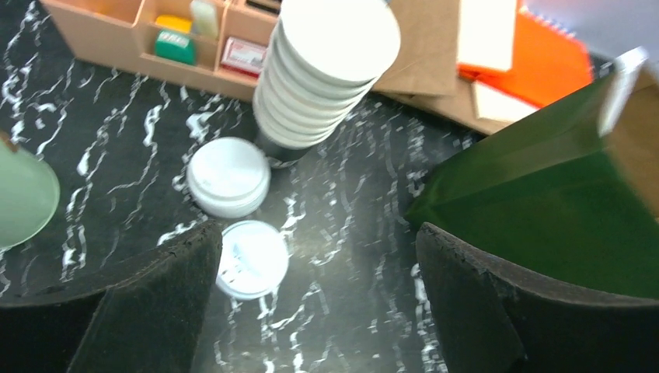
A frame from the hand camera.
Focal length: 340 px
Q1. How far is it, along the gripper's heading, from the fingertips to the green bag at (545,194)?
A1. 9.4 cm

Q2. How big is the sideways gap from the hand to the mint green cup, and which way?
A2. 26.7 cm left

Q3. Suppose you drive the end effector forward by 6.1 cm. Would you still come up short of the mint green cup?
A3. yes

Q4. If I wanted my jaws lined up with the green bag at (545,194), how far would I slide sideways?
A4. 19.0 cm right

